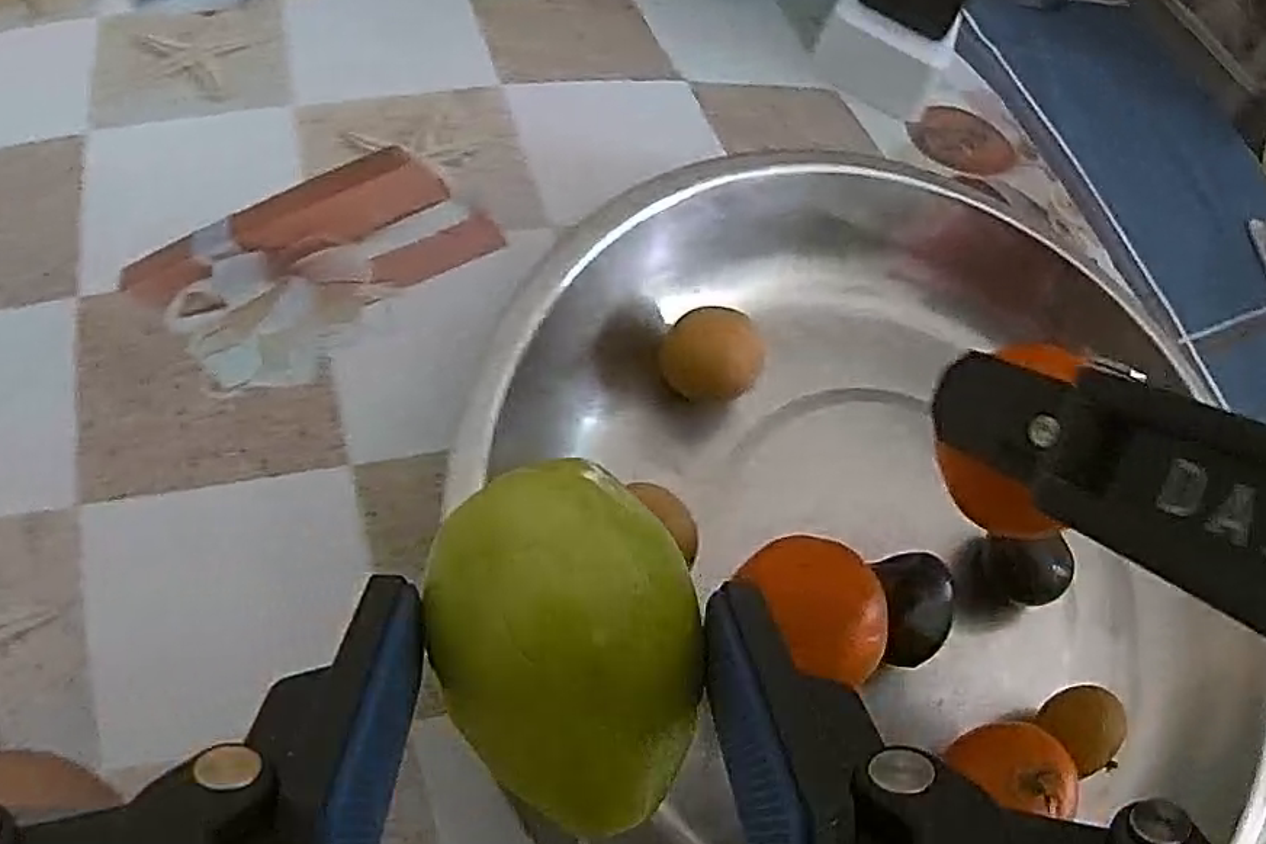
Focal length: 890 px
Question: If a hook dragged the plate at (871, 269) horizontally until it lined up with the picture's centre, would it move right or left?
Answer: Left.

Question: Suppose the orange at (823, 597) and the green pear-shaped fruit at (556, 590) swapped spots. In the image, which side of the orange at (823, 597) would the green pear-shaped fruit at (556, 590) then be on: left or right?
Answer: Right.

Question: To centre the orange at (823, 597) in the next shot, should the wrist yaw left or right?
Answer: Right.

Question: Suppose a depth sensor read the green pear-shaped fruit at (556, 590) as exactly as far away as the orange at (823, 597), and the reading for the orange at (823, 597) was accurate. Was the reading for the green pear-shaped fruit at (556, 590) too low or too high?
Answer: Too high.

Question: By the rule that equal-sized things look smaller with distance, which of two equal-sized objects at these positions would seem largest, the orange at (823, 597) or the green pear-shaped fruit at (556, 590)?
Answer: The green pear-shaped fruit.

